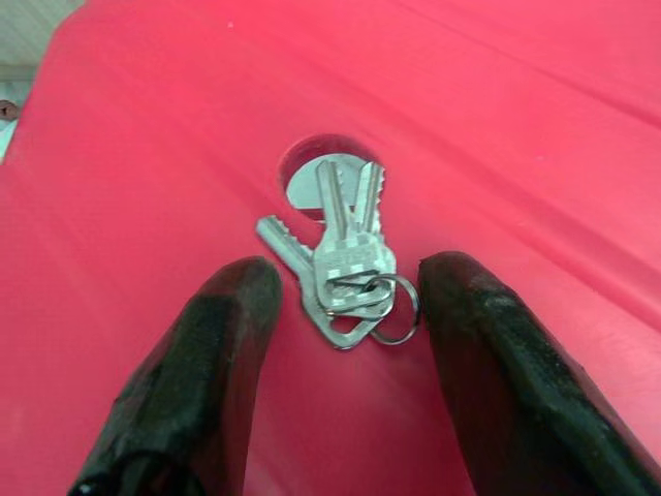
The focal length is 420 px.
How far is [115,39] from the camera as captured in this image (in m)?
0.165

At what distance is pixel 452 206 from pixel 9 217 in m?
0.141

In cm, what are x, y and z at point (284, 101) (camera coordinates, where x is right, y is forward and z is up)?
(-1.5, 13.6, 4.7)

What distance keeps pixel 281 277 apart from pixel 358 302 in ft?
0.076

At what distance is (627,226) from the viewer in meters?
0.102

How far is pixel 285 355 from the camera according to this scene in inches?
4.10

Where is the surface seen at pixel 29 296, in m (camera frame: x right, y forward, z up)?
(-0.090, 0.124, -0.015)

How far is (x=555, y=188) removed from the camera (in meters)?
0.109

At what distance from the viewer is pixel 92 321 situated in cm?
11.7

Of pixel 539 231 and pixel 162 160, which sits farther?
pixel 162 160

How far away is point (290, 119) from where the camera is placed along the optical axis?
133 millimetres

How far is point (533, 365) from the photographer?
0.060 meters

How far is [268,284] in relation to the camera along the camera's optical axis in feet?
0.324

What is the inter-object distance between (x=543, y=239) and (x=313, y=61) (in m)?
0.092

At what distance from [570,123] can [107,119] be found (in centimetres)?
15.1

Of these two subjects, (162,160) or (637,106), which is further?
(162,160)

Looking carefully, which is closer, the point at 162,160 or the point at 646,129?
the point at 646,129

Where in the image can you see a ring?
(416, 308)
